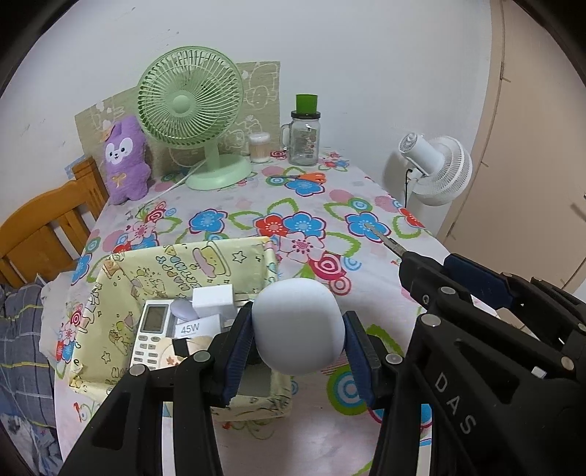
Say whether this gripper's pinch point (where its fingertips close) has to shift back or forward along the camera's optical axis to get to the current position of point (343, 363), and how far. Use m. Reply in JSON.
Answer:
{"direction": "forward", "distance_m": 0.093}

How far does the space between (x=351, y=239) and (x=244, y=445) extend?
1.063 feet

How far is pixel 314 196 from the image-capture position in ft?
1.458

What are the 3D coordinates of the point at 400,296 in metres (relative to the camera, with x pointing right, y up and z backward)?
(0.145, -0.055, -0.282)

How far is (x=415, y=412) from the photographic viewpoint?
0.046 m

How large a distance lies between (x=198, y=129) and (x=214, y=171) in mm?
152

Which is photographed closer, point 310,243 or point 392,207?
point 310,243

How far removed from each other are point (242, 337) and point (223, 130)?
414mm

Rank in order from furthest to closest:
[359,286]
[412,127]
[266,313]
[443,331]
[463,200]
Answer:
[463,200] > [412,127] > [359,286] > [266,313] > [443,331]

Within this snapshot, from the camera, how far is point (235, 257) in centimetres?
22.1

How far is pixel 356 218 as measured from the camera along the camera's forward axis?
40.0cm

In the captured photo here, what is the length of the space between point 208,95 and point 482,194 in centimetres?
129.0

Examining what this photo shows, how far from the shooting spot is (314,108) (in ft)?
1.473

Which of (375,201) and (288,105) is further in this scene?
(288,105)

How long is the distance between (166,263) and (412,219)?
1.403 ft

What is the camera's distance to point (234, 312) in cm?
22.8

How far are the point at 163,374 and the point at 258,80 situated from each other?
2.137ft

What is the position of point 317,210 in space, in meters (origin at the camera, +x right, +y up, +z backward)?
(0.041, 0.084, -0.412)

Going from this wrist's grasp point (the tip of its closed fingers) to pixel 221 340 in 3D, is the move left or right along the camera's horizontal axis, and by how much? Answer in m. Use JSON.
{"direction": "left", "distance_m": 0.032}

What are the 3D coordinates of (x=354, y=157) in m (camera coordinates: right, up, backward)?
(0.216, 0.358, -0.743)

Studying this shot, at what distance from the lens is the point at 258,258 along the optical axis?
22.8cm

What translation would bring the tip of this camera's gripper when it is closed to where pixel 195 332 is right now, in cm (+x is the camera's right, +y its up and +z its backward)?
(-10.3, -4.5, -7.7)

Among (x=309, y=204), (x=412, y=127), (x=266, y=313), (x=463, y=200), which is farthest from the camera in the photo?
(x=463, y=200)

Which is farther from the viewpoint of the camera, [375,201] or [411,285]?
[375,201]

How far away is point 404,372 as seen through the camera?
6.3 cm

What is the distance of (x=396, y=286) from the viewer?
29.4 cm

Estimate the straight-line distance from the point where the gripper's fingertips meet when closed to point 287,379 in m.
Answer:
0.046
